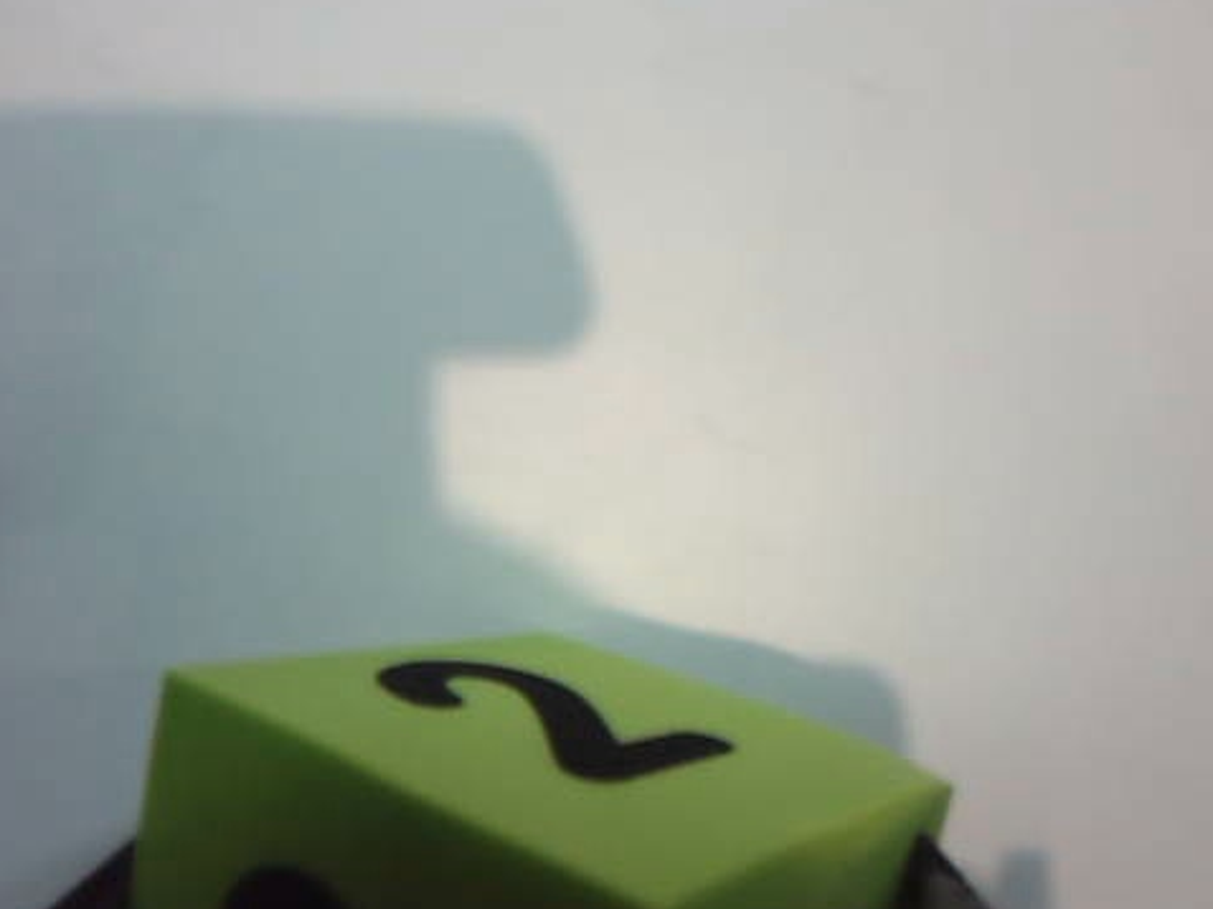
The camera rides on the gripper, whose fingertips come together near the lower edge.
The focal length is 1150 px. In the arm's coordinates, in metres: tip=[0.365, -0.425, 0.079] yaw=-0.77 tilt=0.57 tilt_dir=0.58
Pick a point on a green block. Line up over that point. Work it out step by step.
Green block: pixel (536, 826)
Going straight down, the gripper lands at: (533, 878)
Error right in the picture ≈ -0.001 m
Error up in the picture ≈ 0.011 m
Picture right, in the arm's axes = (cos(yaw), sin(yaw)) = (cos(-0.77), sin(-0.77)) = (0.718, -0.696)
Picture up, in the arm's axes = (-sin(yaw), cos(yaw)) = (0.696, 0.718)
Move = error right · picture right + error up · picture up = -0.001 · (0.718, -0.696) + 0.011 · (0.696, 0.718) = (0.007, 0.009) m
New position = tip + move = (0.365, -0.425) + (0.007, 0.009) = (0.372, -0.416) m
Length of the move = √(0.007² + 0.009²) = 0.011 m
Lined up before moving (within 0.02 m)? 0.011 < 0.02, so yes
